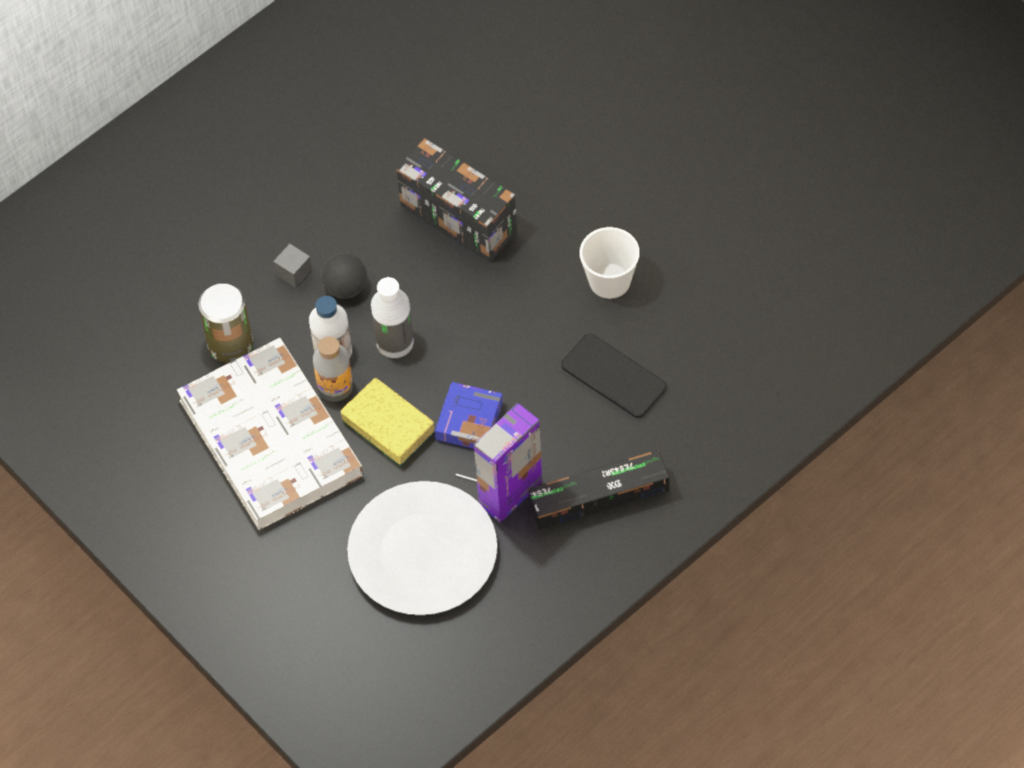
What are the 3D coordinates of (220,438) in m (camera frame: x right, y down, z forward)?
(-0.413, 0.077, 4.569)

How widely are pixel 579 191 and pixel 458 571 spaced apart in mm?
655

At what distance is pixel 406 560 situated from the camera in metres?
4.49

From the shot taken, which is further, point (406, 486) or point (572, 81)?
point (572, 81)

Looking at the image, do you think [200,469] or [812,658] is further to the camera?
[812,658]

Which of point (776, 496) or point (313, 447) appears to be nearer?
point (313, 447)

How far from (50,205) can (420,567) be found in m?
0.83

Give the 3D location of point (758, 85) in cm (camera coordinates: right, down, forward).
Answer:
(37.3, -45.2, 488.2)

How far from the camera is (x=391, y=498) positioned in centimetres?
453.2

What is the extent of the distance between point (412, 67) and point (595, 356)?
1.933ft

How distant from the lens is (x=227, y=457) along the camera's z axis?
14.937 ft

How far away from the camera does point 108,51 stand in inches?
187.45

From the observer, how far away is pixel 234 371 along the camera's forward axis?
4.62 metres

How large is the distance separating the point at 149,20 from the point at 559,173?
2.133 feet

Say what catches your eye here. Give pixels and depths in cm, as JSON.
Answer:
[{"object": "can", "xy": [225, 322], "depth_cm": 456.5}]

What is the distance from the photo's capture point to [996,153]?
4806 mm

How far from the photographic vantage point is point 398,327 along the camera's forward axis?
4.59m

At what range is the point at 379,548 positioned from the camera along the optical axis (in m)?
4.50
